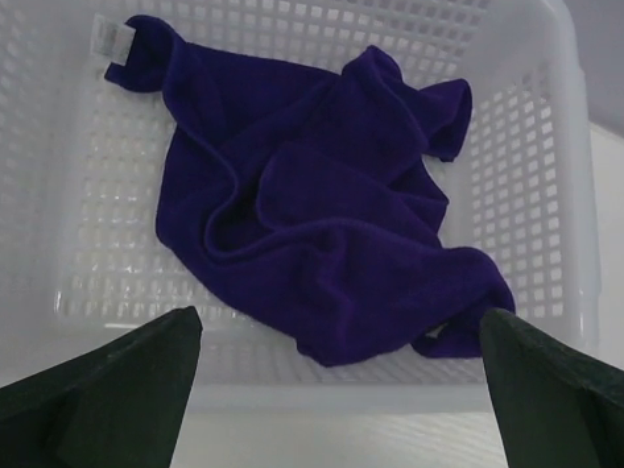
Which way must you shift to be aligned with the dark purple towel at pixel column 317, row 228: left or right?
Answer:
Compared with the jaws, the dark purple towel is off to the left.
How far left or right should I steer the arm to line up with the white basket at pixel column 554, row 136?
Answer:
Centering the tool tip on the white basket calls for a sideways translation of 122 mm to the right.
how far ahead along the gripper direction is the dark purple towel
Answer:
In the gripper's forward direction, the gap from the tips to the dark purple towel measures 128 mm.
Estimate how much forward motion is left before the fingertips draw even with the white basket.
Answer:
Looking down the gripper's axis, the fingertips are behind the white basket by 168 mm.
